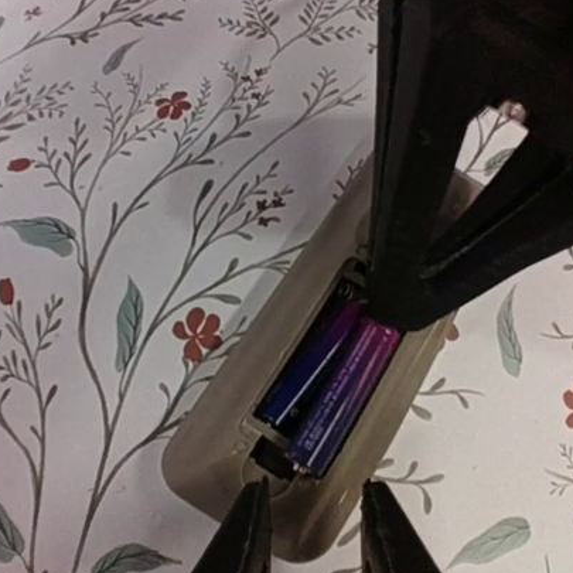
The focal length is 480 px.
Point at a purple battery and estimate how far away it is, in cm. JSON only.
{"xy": [324, 432], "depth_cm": 10.4}
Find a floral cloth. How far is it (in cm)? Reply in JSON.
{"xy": [116, 136], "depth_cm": 16.3}
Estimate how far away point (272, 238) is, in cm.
15.5
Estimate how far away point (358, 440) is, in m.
0.113
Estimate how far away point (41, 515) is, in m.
0.110
